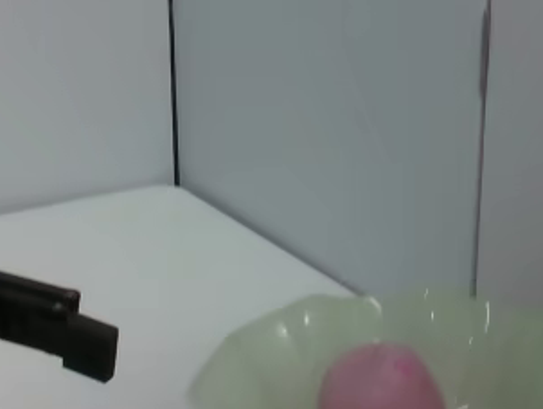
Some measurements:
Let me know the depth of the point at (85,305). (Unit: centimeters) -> Roughly 73.6 centimeters
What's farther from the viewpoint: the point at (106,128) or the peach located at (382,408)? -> The point at (106,128)
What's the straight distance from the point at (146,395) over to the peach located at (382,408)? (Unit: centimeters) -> Roughly 15.4 centimeters
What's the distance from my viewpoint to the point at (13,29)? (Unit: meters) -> Roughly 0.867 meters
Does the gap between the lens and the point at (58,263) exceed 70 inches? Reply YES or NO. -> NO
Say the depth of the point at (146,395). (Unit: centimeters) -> Roughly 62.6 centimeters
